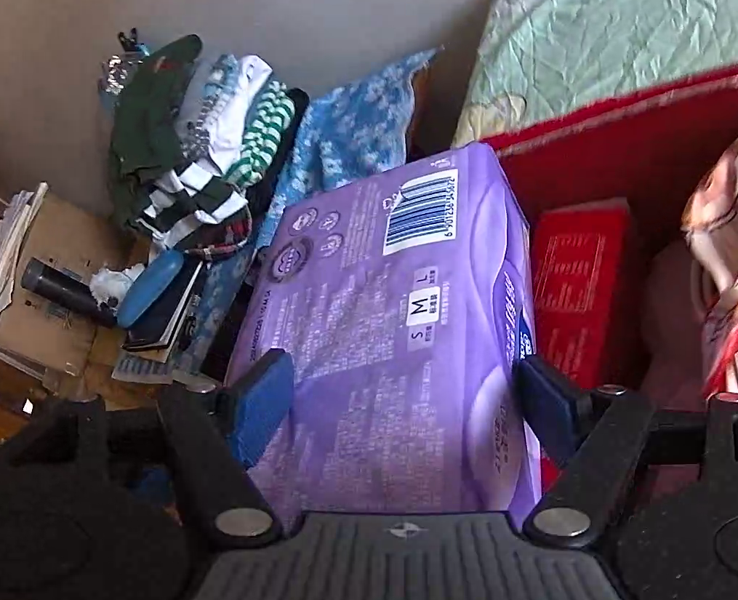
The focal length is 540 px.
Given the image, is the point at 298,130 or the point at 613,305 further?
the point at 298,130

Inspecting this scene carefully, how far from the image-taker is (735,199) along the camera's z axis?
5.08 inches

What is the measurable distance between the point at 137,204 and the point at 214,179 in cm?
12.3

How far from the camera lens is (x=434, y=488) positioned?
0.333ft

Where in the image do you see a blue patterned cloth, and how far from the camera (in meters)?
(348, 130), 0.617 meters

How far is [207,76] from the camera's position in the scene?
0.615 metres

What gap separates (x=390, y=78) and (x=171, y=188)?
0.297 meters

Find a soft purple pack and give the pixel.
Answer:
(398,327)

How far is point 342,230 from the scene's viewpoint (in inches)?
6.51

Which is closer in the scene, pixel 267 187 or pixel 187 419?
pixel 187 419

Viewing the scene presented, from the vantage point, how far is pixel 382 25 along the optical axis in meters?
0.649

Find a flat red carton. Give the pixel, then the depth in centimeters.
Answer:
(580, 284), 21.0 centimeters

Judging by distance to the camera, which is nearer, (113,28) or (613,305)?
(613,305)

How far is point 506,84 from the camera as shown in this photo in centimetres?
43.4

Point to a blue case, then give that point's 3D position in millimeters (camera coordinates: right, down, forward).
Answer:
(151, 286), at (-320, -14, 756)

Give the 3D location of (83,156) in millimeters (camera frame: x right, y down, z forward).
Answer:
(-776, -359, 1282)

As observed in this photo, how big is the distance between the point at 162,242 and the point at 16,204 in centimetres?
62.2

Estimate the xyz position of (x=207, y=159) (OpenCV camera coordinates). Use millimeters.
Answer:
(-198, -166, 625)

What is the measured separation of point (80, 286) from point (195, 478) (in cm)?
95.9

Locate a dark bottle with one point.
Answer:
(65, 289)

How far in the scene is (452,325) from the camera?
120mm

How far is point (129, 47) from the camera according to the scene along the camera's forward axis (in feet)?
2.559
